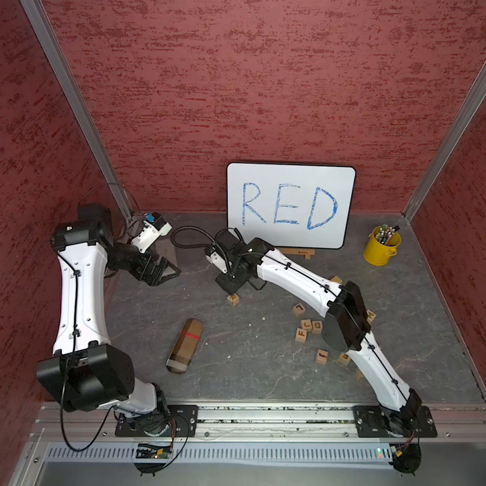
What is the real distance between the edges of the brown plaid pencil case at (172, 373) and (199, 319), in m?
0.165
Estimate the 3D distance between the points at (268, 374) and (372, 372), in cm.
31.5
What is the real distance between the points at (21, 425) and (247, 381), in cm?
55.9
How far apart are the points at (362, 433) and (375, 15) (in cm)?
104.8
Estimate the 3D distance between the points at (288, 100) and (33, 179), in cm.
73.3
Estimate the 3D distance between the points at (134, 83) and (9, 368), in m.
0.807
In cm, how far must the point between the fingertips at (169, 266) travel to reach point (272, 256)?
27.6
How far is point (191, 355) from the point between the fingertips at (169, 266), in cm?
28.7
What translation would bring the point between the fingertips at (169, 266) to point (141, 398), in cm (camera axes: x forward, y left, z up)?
-14.5, 1.4, -25.7
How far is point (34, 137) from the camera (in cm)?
74.0
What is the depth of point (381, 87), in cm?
86.7
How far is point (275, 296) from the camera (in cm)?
99.1
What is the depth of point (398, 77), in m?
0.845
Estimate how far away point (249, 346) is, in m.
0.883
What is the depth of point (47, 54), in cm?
78.2
